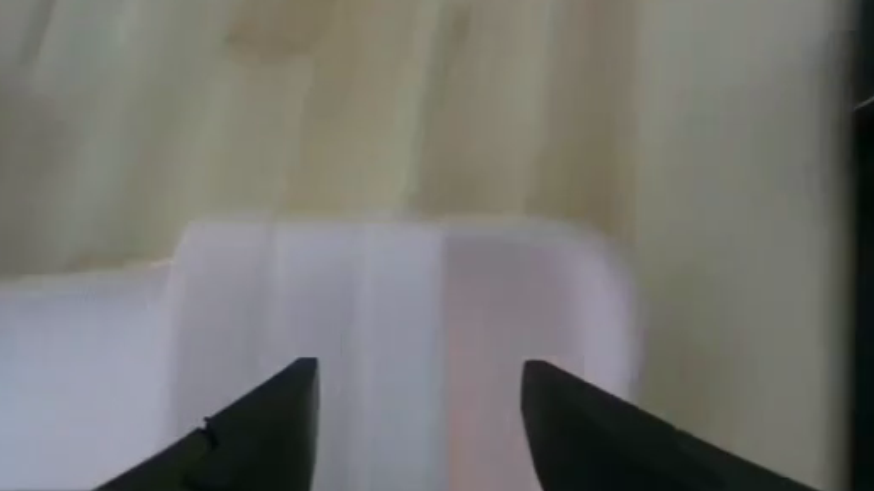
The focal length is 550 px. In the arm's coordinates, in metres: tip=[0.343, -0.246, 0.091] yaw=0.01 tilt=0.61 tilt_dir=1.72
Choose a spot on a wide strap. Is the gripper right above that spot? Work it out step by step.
Wide strap: at (385, 358)
Where the gripper would land: (424, 392)
Offset right in the image ≈ -0.010 m
Offset up in the image ≈ 0.008 m
Image right, in the arm's axes = (cos(yaw), sin(yaw)) = (cos(0.01), sin(0.01)) = (1.000, 0.010)
Image up, in the arm's axes = (-sin(yaw), cos(yaw)) = (-0.010, 1.000)
Move = offset right × image right + offset up × image up = -0.010 × (1.000, 0.010) + 0.008 × (-0.010, 1.000) = (-0.010, 0.008) m
Goal = tip + move = (0.343, -0.246) + (-0.010, 0.008) = (0.333, -0.238) m
Distance to move = √((-0.010)² + 0.008²) = 0.013 m
Lined up (within 0.02 m)? 0.013 < 0.02, so yes
